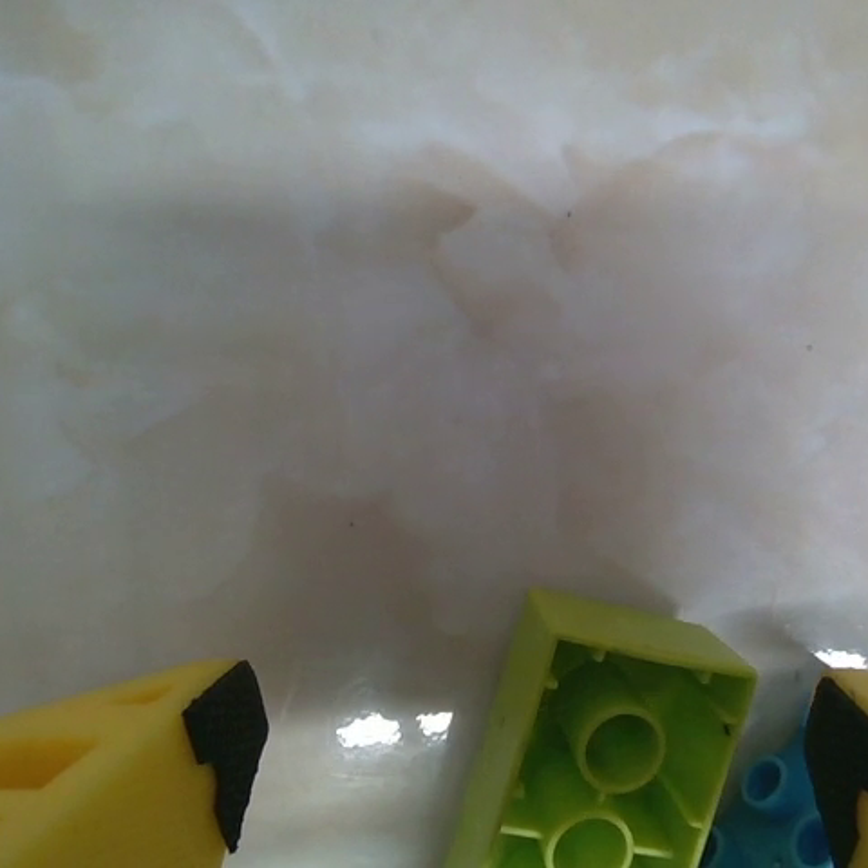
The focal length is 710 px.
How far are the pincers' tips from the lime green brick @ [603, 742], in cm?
1.9 centimetres
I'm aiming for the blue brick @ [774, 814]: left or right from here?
right
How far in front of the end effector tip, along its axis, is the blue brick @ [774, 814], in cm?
1.0 centimetres
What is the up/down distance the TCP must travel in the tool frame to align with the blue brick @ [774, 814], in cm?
down: 3.7 centimetres
